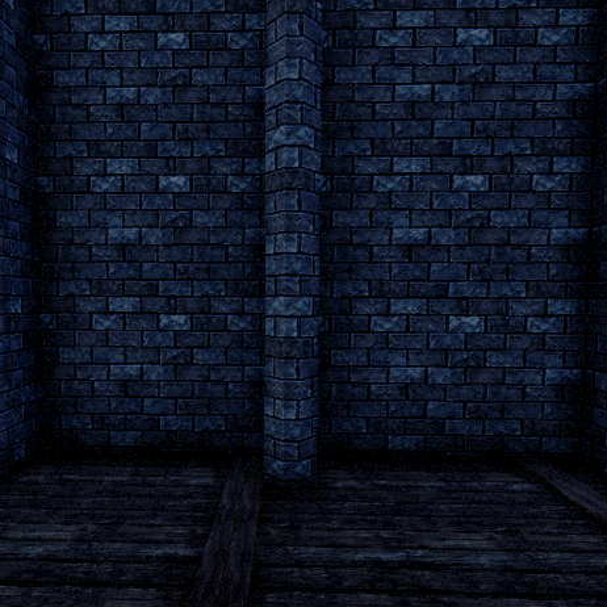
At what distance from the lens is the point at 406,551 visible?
285 centimetres

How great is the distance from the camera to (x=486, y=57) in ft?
15.4

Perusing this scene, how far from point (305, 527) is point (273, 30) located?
4.20 metres

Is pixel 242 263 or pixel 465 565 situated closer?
pixel 465 565

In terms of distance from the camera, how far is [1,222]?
3.87 m

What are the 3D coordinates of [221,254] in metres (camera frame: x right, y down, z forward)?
(-0.91, -0.52, 4.56)

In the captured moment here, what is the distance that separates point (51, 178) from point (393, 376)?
4.32 meters

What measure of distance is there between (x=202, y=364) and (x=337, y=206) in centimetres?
225

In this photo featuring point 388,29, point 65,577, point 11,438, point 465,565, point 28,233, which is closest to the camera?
point 65,577

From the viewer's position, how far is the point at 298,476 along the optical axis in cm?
376

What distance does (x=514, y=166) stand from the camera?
4.71m

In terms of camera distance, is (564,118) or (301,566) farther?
(564,118)

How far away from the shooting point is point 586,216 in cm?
474

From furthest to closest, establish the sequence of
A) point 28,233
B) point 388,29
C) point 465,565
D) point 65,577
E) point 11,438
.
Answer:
point 388,29 → point 28,233 → point 11,438 → point 465,565 → point 65,577

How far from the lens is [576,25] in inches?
187

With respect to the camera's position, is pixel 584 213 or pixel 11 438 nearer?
pixel 11 438

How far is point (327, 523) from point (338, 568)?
0.55 meters

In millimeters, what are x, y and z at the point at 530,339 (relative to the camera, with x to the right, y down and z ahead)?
(2420, 408, 4717)

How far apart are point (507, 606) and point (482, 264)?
3.23 m

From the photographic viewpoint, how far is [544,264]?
472cm

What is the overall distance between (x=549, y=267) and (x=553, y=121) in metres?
1.52

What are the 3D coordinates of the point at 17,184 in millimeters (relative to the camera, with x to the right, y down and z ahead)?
(-2908, -1196, 4123)

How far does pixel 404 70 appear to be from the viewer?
4657 millimetres
